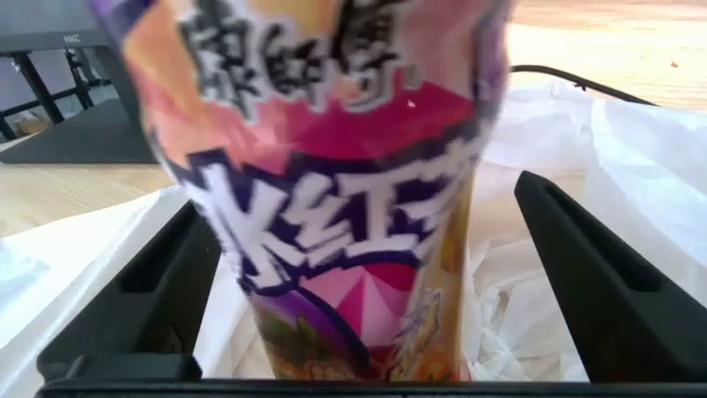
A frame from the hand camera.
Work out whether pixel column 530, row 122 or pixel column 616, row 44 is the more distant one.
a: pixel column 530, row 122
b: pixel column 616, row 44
b: pixel column 616, row 44
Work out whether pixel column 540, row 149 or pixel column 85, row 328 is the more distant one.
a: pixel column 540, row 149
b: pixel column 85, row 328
a: pixel column 540, row 149
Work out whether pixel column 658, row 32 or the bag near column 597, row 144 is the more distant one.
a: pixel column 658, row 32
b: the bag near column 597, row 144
a: pixel column 658, row 32
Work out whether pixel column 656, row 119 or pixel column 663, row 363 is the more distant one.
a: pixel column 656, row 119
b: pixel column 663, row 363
a: pixel column 656, row 119
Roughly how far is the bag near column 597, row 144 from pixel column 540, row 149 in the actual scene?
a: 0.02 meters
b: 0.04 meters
a: 0.02 meters
